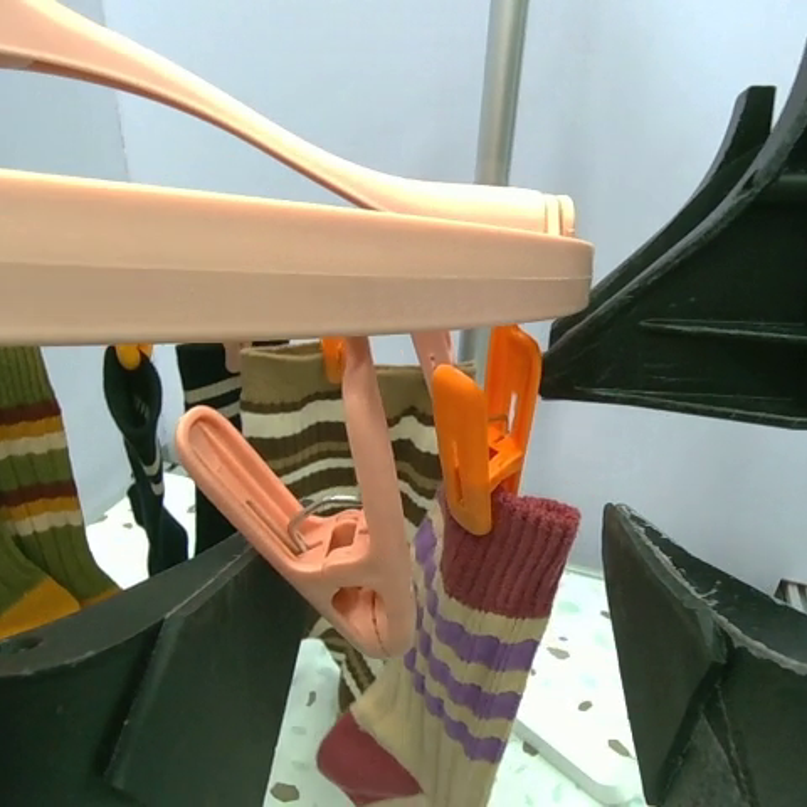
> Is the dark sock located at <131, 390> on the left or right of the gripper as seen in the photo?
left
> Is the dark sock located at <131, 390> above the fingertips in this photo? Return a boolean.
true
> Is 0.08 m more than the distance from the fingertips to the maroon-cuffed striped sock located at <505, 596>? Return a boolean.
true
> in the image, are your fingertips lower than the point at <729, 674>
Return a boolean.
false
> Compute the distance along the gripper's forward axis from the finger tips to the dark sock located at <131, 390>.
11.7 cm
